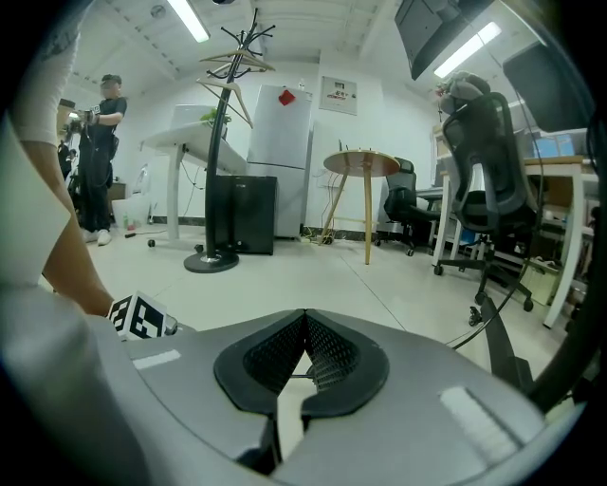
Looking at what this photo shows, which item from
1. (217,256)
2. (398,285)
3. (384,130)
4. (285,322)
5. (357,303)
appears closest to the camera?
(285,322)

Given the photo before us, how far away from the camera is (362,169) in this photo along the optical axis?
3.359 feet

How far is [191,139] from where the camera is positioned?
0.614 meters

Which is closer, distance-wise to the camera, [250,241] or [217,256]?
[217,256]

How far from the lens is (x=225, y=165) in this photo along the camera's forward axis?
1.164m

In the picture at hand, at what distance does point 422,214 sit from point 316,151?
1.287 meters

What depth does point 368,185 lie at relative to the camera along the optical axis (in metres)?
0.947

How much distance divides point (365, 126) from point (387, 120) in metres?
0.389

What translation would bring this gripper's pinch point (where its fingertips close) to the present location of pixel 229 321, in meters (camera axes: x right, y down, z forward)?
(-0.198, 0.160, 0.220)

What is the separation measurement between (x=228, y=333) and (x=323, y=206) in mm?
1603

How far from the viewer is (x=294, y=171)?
1.177 metres

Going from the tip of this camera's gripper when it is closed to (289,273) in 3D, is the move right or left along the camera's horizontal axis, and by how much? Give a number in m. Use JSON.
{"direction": "left", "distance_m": 0.073}

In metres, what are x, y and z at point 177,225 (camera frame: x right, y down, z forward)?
(-0.869, -0.108, 0.771)

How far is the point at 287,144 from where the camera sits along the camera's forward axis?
3.616 ft

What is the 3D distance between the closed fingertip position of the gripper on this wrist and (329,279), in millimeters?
557

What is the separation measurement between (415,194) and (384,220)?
21.62 inches

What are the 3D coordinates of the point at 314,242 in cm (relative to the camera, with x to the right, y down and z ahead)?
(7.2, 1.0, 136.1)

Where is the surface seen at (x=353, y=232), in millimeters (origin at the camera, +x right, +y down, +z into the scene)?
(551, -112, 1653)

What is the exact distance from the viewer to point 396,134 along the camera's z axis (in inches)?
60.94

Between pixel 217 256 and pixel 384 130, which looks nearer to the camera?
pixel 217 256

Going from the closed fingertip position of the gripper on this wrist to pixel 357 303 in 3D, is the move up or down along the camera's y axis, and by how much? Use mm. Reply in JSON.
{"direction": "down", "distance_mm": 165}

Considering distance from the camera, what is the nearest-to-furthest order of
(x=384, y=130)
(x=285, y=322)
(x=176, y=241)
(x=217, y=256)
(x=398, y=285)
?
(x=285, y=322), (x=398, y=285), (x=217, y=256), (x=176, y=241), (x=384, y=130)

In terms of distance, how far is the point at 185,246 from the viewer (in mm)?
858

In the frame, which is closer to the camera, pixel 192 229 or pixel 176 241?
pixel 176 241

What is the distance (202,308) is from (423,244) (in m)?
2.346

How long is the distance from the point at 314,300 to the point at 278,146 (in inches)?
48.11

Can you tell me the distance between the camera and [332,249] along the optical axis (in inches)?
46.98
